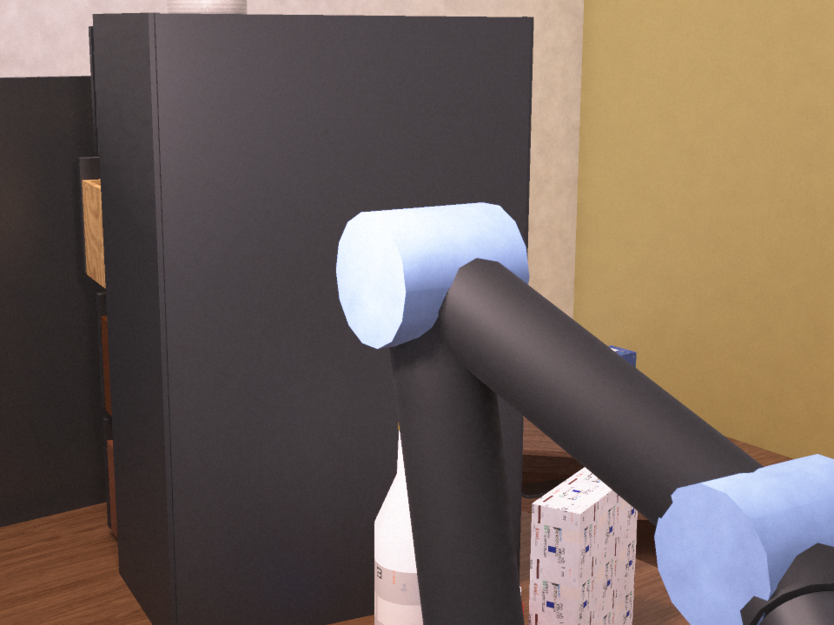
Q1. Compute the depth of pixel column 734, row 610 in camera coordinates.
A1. approx. 0.85 metres

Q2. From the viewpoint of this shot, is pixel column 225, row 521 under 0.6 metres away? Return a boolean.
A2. false

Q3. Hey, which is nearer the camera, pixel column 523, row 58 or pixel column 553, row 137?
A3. pixel column 523, row 58

